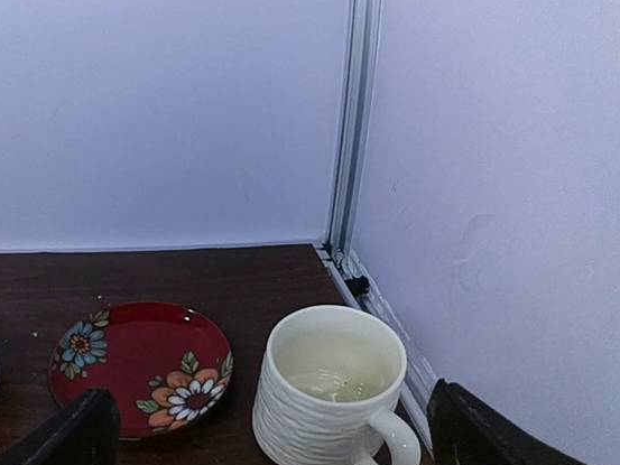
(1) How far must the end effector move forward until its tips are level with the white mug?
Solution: Roughly 139 millimeters
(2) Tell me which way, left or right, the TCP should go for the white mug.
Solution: Right
